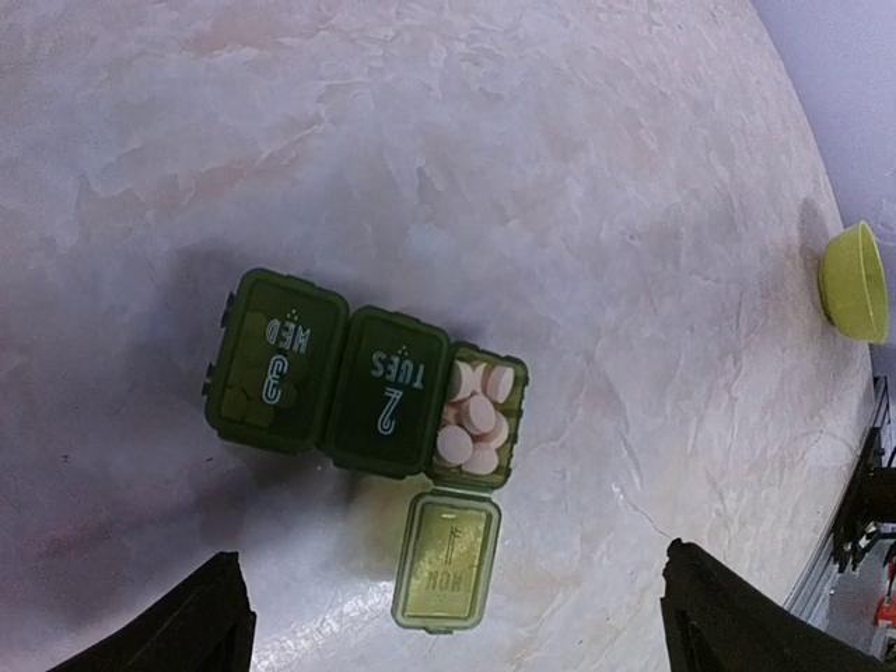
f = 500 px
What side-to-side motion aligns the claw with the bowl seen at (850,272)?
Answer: Compared with the fingertips, the bowl seen at (850,272) sits off to the side by 33.3 cm to the right.
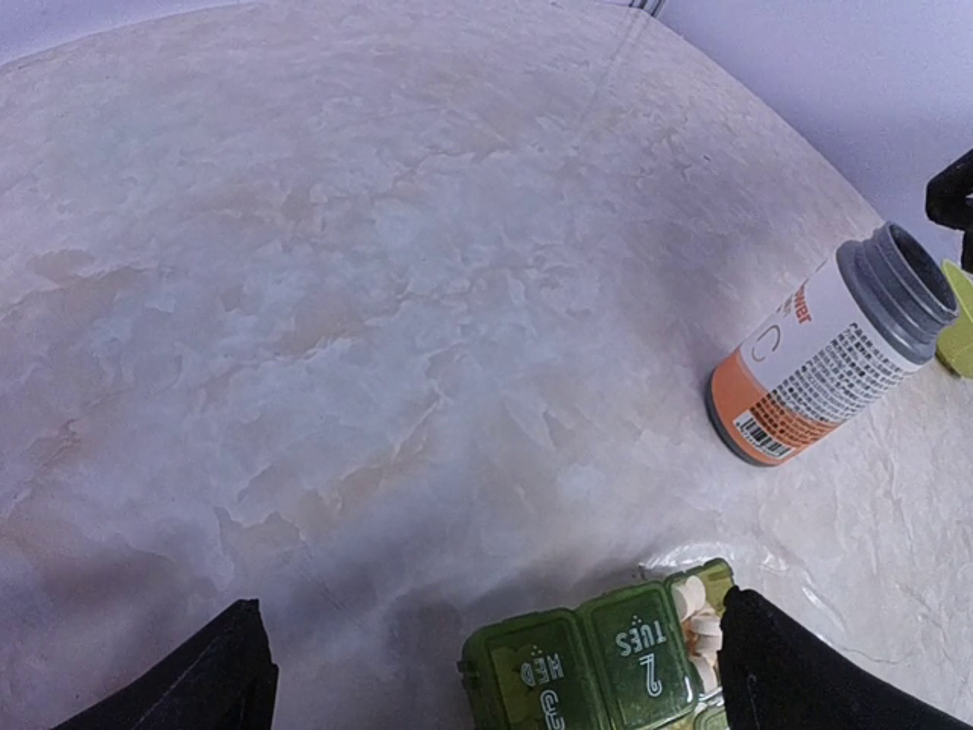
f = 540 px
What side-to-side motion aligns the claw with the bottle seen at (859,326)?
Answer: Compared with the fingertips, the bottle seen at (859,326) sits off to the side by 11.8 cm to the right.
